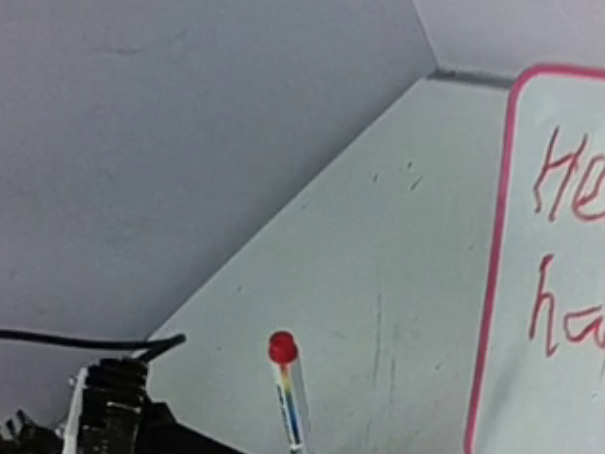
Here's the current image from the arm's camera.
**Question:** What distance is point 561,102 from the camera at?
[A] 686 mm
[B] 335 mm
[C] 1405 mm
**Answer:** B

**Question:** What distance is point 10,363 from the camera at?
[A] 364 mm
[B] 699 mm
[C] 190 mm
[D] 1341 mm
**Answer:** B

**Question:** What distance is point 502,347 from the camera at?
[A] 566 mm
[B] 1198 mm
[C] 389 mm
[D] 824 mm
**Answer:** C

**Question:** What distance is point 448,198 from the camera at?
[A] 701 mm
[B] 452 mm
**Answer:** A

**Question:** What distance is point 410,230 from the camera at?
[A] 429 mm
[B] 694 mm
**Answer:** B

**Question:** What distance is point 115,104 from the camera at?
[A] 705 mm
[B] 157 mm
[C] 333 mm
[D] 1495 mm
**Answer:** A

